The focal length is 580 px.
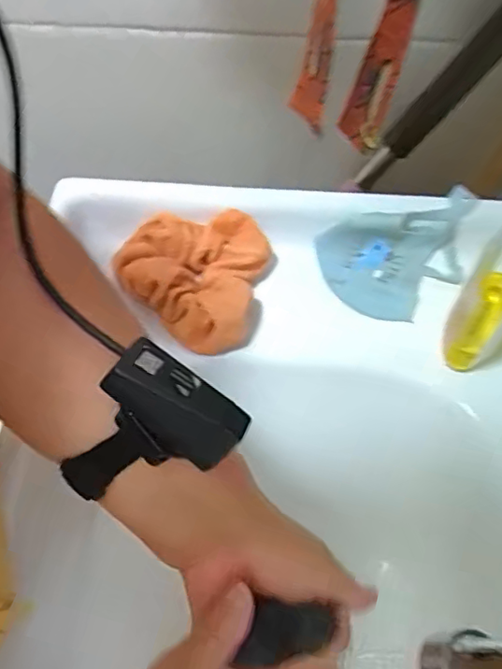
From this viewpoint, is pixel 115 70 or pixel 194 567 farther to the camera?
pixel 115 70

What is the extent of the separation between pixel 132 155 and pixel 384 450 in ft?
1.41

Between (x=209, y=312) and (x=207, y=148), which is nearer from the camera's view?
(x=209, y=312)

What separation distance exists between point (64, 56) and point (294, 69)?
0.834ft

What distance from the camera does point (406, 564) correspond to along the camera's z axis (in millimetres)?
510

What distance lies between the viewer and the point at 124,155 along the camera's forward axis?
66.6 centimetres

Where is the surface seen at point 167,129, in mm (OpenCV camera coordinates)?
(-89, -218, 621)

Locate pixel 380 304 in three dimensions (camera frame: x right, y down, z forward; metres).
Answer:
(0.108, -0.025, 0.481)

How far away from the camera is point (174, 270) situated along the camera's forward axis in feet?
1.47

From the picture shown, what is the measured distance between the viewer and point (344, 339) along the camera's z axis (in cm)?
47.0

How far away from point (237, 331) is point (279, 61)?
234 millimetres

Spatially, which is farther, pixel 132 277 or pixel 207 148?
pixel 207 148

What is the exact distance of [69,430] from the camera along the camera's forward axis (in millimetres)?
300

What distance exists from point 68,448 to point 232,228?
23.2 cm

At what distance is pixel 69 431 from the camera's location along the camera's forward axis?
300 mm

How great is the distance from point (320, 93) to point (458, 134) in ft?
0.61

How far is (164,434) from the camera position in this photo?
0.28m

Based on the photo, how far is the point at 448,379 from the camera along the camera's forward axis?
44.9cm

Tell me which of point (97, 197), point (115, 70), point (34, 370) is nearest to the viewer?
point (34, 370)

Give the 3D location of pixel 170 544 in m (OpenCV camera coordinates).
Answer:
(-0.045, 0.118, 0.319)

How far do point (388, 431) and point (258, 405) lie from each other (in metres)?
0.11

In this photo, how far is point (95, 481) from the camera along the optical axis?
0.31 m

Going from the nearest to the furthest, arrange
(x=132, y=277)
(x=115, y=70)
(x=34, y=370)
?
(x=34, y=370) < (x=132, y=277) < (x=115, y=70)
